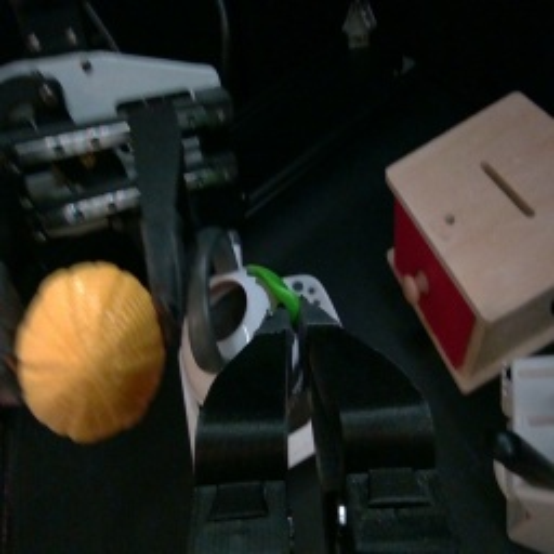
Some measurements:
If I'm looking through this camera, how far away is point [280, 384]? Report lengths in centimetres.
It's roughly 8.5 cm from the lens.
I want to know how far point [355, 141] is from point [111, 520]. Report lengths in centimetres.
Just about 49.2 cm.
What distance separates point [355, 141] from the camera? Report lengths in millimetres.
Maybe 524 mm.
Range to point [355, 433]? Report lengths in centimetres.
The camera is 7.1 cm from point [355, 433].
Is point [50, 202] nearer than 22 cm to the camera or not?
Yes
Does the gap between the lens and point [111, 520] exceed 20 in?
No
